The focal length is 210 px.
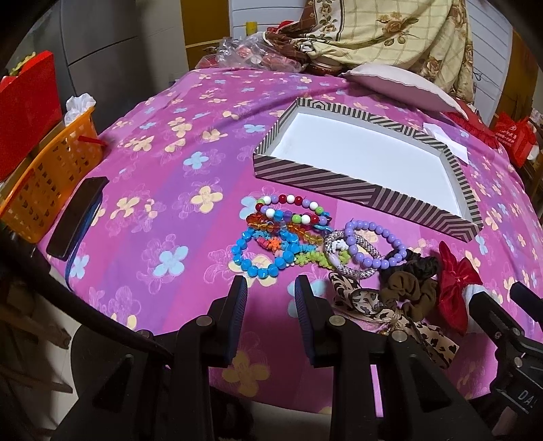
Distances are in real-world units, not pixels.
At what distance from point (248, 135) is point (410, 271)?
310 millimetres

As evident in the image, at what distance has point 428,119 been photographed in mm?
427

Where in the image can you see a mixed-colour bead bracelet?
[295, 210]

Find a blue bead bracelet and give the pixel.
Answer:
(258,261)

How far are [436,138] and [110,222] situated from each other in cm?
66.2

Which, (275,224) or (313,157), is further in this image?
(313,157)

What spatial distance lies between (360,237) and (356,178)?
6.3cm

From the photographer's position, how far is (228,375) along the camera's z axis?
136 millimetres

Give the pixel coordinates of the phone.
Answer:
[76,217]

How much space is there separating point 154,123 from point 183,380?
1.705ft

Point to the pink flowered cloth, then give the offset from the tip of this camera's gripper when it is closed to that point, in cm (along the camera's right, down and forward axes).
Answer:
(163, 163), offset (-17.2, -13.7, 15.8)

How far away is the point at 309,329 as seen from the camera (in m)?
0.080

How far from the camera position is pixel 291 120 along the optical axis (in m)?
0.352

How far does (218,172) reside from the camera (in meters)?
0.274

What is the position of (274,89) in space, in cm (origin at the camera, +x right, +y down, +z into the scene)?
(0.7, -39.0, 49.5)

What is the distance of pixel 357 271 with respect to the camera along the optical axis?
0.177 metres

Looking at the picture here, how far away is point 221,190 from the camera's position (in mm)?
253

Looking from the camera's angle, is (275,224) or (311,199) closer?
(275,224)

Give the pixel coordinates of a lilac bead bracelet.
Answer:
[377,244]

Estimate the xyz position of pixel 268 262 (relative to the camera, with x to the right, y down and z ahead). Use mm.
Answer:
(-3, 32, 197)

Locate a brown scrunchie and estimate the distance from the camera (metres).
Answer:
[407, 288], 0.150 metres

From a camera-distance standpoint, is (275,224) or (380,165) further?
(380,165)

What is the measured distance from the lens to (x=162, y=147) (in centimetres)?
31.0
